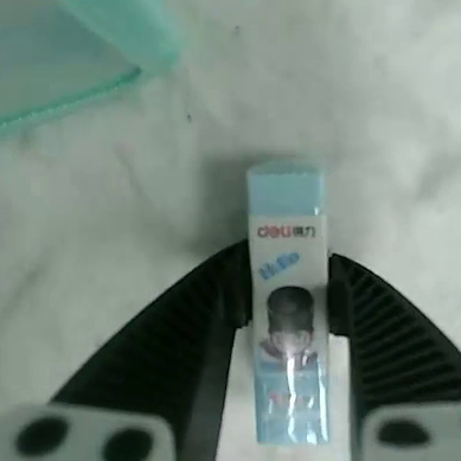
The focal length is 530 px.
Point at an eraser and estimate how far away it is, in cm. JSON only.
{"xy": [287, 191], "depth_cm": 12.1}
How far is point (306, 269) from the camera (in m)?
0.127
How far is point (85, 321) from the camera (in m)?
0.162
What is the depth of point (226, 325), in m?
0.115
